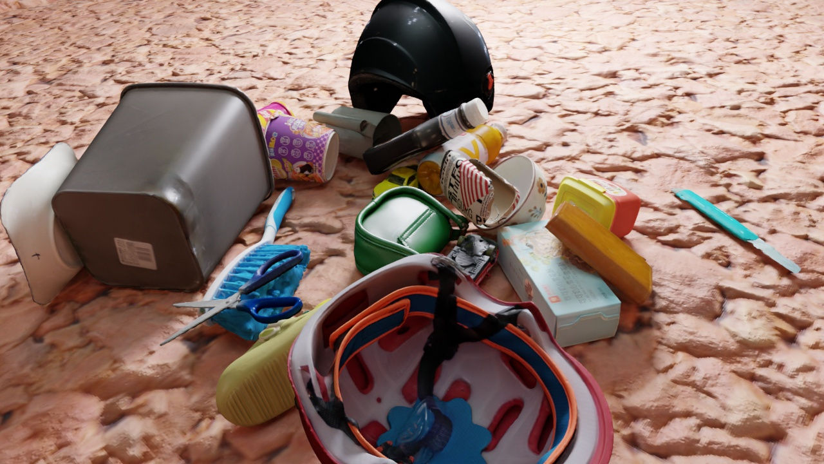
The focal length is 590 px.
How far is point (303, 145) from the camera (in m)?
0.876
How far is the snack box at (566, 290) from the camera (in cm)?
67.7
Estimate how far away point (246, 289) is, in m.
0.602
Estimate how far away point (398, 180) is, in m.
0.879
